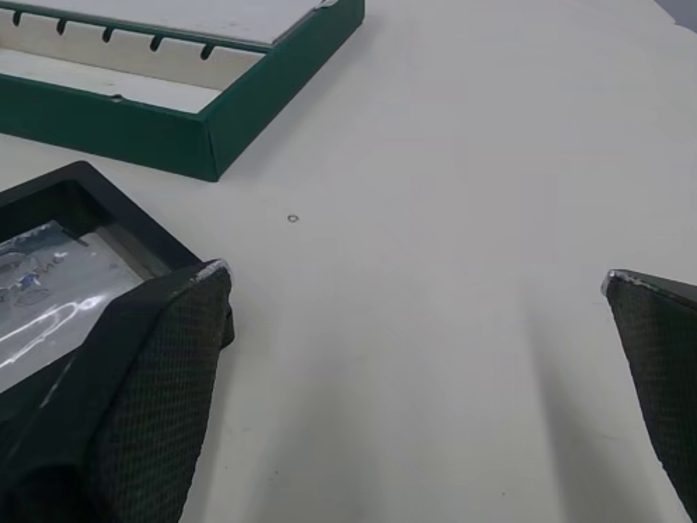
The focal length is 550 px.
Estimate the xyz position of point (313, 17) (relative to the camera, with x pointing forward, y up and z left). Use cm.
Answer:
(22.6, 10.2, 1.5)

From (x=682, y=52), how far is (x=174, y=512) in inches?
11.93

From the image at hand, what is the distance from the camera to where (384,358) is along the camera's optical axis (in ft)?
0.432

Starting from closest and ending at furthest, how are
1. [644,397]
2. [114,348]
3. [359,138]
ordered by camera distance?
1. [114,348]
2. [644,397]
3. [359,138]

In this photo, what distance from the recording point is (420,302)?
144 mm

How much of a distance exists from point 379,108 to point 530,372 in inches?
5.08

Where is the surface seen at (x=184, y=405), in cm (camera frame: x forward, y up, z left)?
(8.2, -2.1, 2.4)

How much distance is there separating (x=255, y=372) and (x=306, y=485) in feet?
0.096

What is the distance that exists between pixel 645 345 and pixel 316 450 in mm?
67

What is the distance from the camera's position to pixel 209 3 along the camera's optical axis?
9.28 inches

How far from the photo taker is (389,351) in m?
0.133

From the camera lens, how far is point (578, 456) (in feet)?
0.376

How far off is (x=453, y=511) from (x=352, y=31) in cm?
23.2

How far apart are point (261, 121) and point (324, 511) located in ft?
0.460

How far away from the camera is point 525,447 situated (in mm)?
116

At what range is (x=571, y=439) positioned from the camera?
0.385ft

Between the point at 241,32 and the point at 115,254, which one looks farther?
the point at 241,32

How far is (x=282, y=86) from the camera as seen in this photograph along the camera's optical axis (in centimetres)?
21.2

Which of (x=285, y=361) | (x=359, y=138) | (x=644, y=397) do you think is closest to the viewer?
(x=644, y=397)

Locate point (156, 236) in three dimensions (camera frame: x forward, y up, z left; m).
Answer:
(0.136, 0.006, 0.047)

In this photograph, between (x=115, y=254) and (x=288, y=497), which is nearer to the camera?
(x=288, y=497)

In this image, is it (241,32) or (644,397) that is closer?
(644,397)

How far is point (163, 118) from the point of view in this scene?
0.172m
